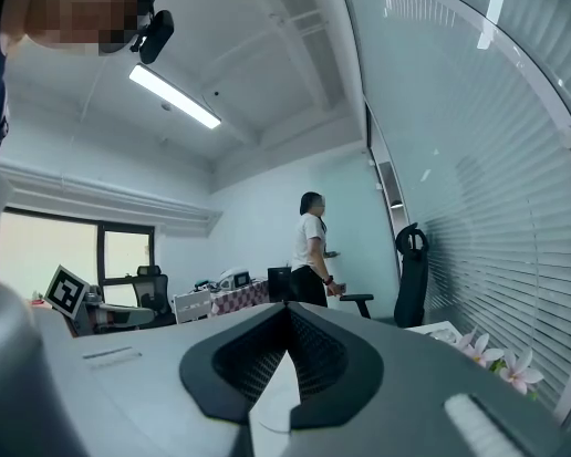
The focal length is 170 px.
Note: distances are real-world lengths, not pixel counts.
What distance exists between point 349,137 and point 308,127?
0.767 metres

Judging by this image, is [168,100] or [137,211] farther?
[137,211]

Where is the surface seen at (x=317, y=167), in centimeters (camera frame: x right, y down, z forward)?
(48.1, -93.2, 241.4)

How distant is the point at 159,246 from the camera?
2479 mm

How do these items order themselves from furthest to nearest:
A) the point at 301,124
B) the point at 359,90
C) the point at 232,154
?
the point at 232,154 > the point at 301,124 > the point at 359,90

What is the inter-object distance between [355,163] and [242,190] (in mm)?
2031

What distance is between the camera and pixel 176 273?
2.664 metres

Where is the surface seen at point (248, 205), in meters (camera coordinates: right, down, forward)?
(-0.671, -0.417, 2.940)

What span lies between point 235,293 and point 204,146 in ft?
9.819

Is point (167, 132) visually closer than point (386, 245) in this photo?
No

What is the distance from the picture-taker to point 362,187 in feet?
6.830

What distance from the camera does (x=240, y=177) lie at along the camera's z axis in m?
3.120

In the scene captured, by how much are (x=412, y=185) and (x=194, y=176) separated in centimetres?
365.1

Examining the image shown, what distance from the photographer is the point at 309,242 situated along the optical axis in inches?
50.61

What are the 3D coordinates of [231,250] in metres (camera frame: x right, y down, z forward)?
(-1.002, 0.417, 3.022)

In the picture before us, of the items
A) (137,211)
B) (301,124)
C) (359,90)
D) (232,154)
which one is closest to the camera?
(359,90)

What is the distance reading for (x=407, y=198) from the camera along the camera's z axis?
3.076ft

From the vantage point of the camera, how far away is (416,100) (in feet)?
1.483

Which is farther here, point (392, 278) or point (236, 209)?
point (236, 209)

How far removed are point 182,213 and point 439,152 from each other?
3.553 m

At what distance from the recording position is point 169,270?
101.34 inches

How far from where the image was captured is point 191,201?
121.41 inches

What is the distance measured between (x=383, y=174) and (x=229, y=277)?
2.307 meters
